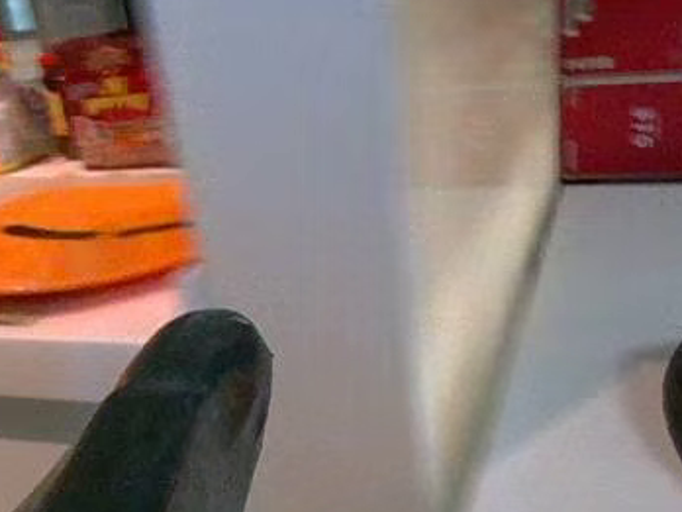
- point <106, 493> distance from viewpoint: 6.3 cm
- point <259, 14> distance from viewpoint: 29.7 cm
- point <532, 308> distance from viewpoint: 54.8 cm
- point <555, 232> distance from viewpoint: 70.1 cm
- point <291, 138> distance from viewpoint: 31.0 cm
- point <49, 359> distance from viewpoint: 41.0 cm
